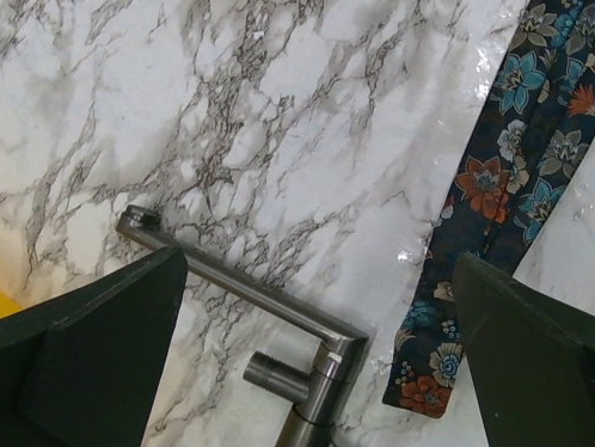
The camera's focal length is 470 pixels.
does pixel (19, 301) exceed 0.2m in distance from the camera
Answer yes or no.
yes
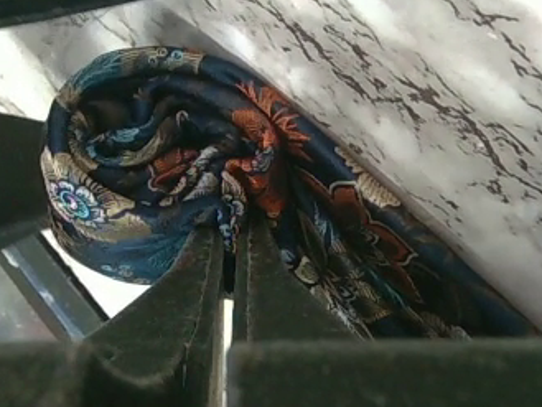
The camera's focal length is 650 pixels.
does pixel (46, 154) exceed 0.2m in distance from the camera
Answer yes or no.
no
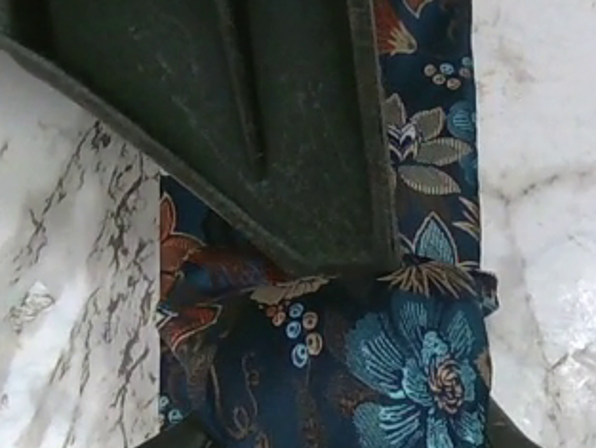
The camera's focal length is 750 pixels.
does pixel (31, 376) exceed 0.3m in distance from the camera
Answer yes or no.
no
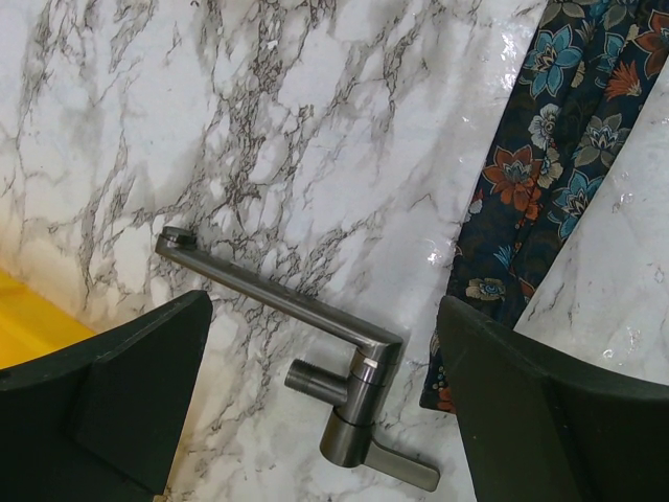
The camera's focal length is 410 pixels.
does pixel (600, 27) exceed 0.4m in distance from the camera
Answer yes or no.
no
